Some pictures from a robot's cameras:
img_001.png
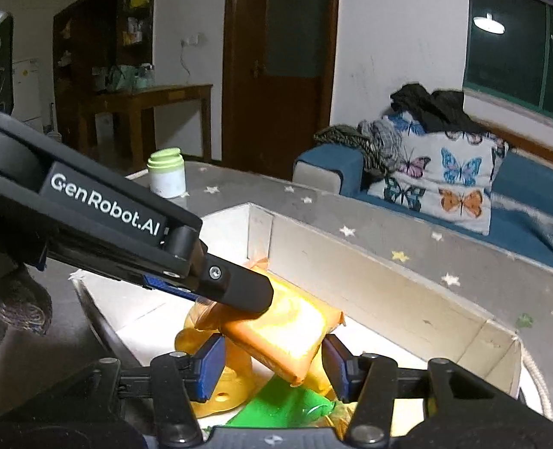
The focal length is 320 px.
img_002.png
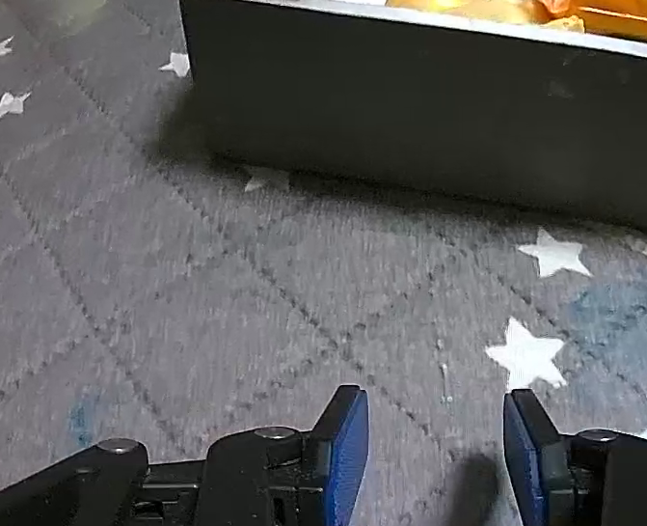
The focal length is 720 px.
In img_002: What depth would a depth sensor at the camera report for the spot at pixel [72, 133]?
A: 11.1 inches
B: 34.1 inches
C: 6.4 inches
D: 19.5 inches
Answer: A
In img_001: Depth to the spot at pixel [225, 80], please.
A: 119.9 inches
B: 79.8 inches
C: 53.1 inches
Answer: B
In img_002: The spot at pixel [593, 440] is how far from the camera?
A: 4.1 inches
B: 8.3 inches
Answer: A
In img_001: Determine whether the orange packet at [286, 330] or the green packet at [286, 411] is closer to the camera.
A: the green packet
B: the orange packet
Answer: B
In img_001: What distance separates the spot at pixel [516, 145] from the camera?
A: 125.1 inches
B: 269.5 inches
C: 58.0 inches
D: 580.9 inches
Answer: C
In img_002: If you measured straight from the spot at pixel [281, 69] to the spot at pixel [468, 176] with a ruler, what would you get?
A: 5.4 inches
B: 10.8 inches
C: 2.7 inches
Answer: C
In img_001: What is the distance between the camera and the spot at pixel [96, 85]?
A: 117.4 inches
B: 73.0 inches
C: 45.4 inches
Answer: A
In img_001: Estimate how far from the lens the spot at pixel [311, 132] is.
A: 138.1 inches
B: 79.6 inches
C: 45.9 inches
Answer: B
